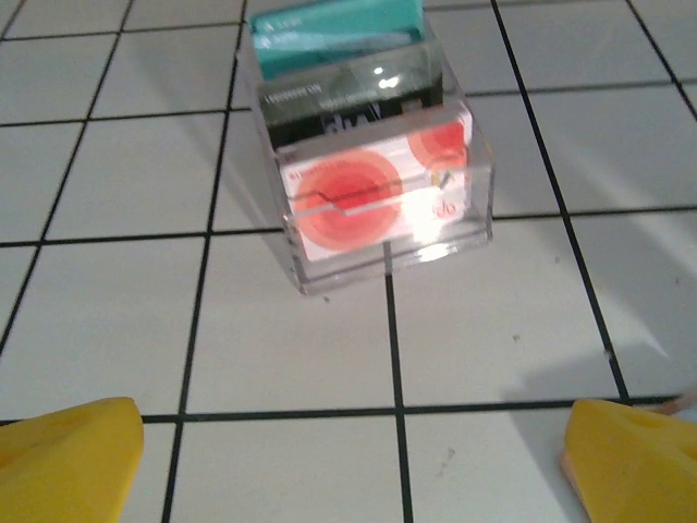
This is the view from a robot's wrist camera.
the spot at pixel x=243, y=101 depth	30 centimetres
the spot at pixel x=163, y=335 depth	22 centimetres
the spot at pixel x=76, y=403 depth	20 centimetres
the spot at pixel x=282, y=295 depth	22 centimetres
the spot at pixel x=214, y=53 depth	32 centimetres
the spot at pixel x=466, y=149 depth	20 centimetres
